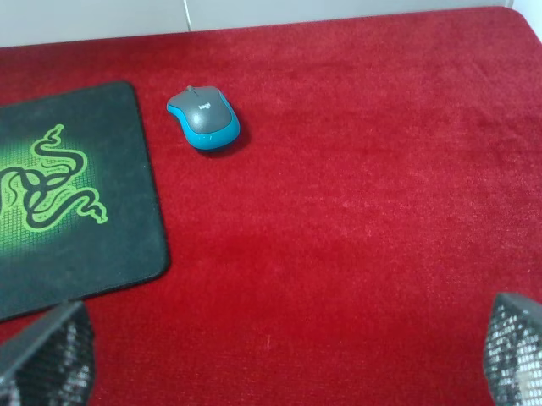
please estimate depth for point column 183, row 334 -> About 36.5 centimeters.
closer one? point column 194, row 124 / point column 234, row 294 -> Point column 234, row 294.
How far apart are point column 194, row 124 and point column 181, row 189 in real space, point to point? -> About 5.8 centimeters.
Next: point column 422, row 338 or point column 263, row 250, which is closer to the camera? -> Point column 422, row 338.
What's the camera's distance to point column 529, row 62? -> About 52.2 centimeters.
how far apart point column 183, row 334 and point column 234, row 294 -> About 4.6 centimeters.
Camera-to-point column 181, row 189 range? -> About 44.7 centimeters.
